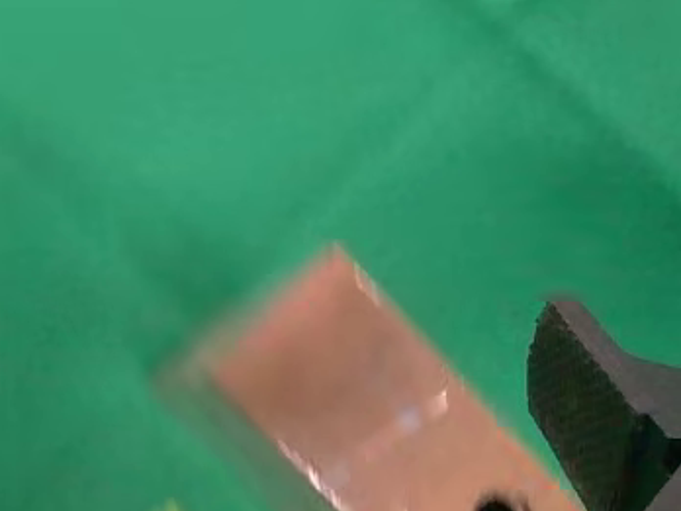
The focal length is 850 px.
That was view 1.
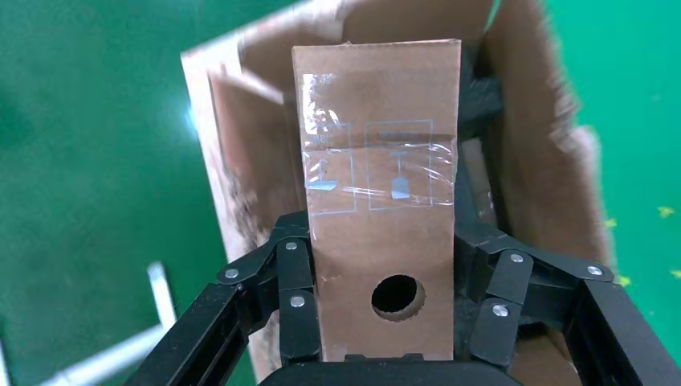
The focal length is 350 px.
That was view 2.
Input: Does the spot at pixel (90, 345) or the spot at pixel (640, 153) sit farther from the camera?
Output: spot at pixel (90, 345)
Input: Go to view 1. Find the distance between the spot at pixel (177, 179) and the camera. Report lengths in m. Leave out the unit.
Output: 0.495
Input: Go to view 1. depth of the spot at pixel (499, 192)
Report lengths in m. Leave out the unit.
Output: 0.557
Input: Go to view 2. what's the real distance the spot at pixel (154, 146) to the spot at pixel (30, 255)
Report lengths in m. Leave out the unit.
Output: 0.342
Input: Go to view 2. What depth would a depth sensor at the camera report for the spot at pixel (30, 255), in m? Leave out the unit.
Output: 0.651
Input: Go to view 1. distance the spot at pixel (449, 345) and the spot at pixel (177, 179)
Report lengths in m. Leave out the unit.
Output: 0.191
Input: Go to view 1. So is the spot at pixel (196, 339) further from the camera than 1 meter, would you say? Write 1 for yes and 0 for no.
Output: 0
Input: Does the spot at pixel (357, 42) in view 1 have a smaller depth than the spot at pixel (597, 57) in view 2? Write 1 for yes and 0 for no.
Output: 0
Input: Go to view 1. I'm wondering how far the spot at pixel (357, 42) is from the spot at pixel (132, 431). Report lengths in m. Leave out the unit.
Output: 0.276
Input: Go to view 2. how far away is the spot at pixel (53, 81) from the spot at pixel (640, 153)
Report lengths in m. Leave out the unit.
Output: 0.905
